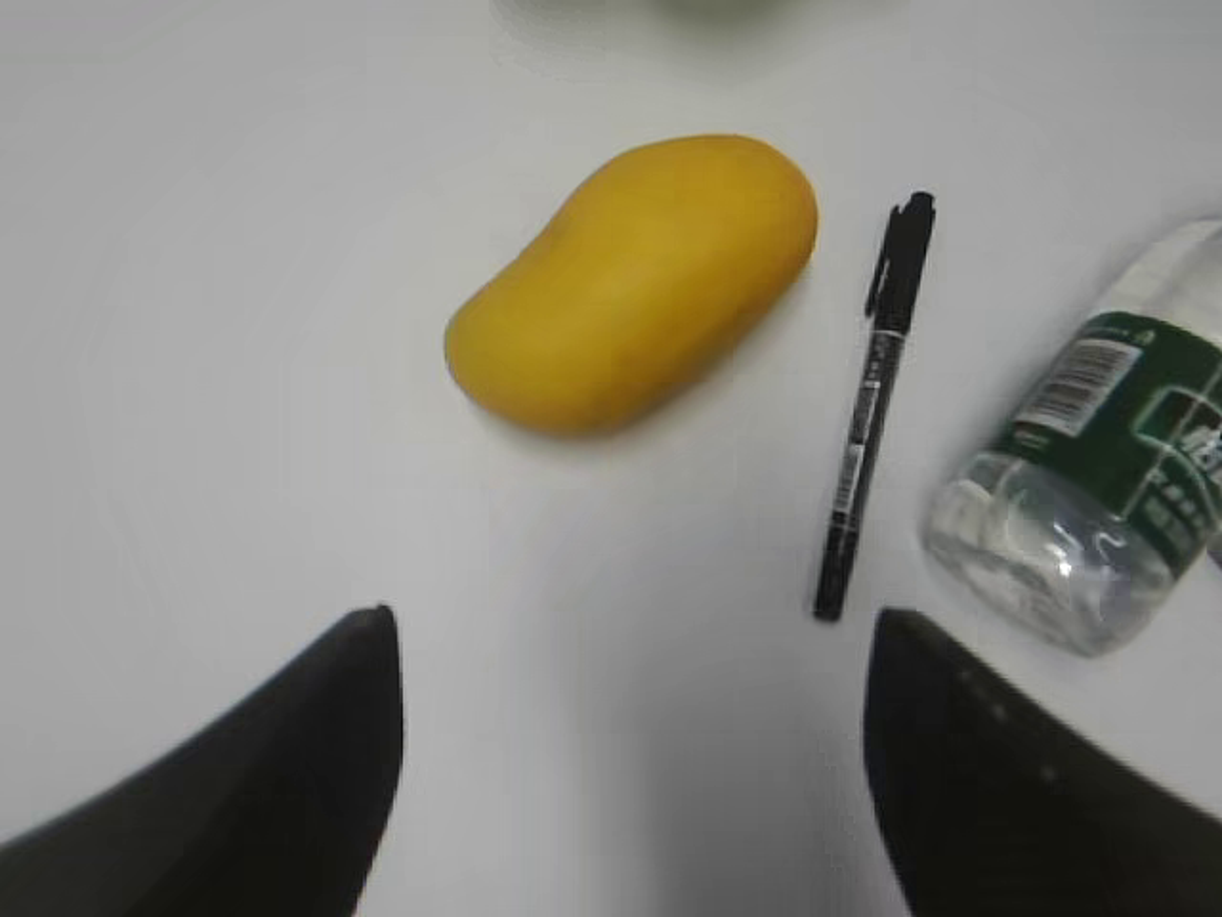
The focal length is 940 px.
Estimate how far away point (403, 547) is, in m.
0.293
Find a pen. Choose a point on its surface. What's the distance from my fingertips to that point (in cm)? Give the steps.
Where the fingertips would meet: at (632, 702), depth: about 12.0 cm
Pen: at (909, 228), depth: about 29.7 cm
Forward = object depth - fingertip depth = 29.7 - 12.0 = 17.7 cm
Right of the fingertips: about 9.1 cm
Down from the fingertips: about -9.7 cm
Straight-line distance = sqrt(forward^2 + right^2 + down^2) = sqrt(17.7^2 + 9.1^2 + (-9.7)^2) = 22.1 cm
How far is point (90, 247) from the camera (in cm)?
31.2
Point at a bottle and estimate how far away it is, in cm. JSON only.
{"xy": [1072, 524], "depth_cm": 23.8}
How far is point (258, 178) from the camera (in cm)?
31.5
